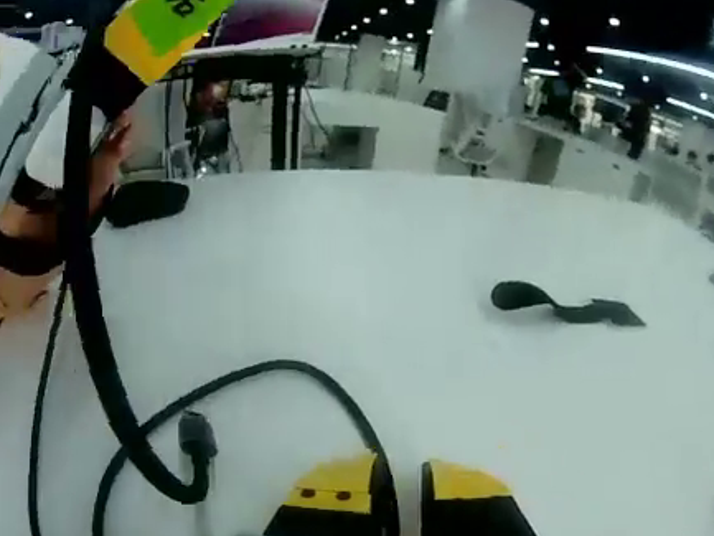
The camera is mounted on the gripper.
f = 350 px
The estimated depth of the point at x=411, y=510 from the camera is 10.2 cm.
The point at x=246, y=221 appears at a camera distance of 30.7 cm.
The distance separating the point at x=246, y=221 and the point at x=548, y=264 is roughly 27.4 cm.
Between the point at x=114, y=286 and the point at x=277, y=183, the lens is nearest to the point at x=114, y=286.
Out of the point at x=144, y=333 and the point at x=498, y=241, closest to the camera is the point at x=144, y=333.
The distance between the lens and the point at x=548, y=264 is 27.7 cm.
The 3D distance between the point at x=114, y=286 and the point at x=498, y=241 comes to 32.7 cm.
